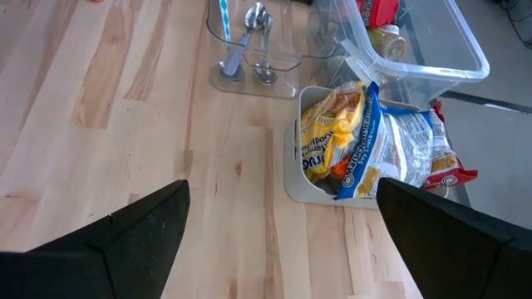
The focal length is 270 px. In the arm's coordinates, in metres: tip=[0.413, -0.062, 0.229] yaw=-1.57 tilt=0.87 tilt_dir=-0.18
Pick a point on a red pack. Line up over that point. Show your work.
Red pack: pixel (450, 175)
Going straight down, the gripper lands at: (231, 257)
Gap right in the picture ≈ 0.242 m
Gap up in the picture ≈ 0.085 m
Picture right, in the arm's axes = (cos(yaw), sin(yaw)) = (cos(-1.57), sin(-1.57)) = (0.001, -1.000)
Picture up, in the arm's axes = (-sin(yaw), cos(yaw)) = (1.000, 0.001)
Move = gap right * picture right + gap up * picture up = 0.242 * (0.001, -1.000) + 0.085 * (1.000, 0.001) = (0.085, -0.242) m
New position = tip + move = (0.413, -0.062) + (0.085, -0.242) = (0.498, -0.304) m
Length of the move = sqrt(0.085^2 + (-0.242)^2) = 0.256 m
Lined up to begin with (within 0.02 m)? 0.256 >= 0.02, so no
